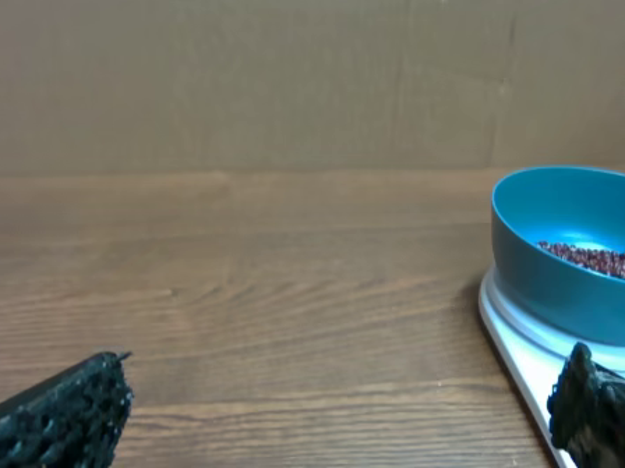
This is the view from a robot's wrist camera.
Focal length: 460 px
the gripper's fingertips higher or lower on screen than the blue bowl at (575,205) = lower
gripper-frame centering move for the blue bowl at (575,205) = 19.6 cm right; 8.9 cm down
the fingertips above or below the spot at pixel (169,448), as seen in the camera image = above
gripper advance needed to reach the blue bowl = 28.6 cm
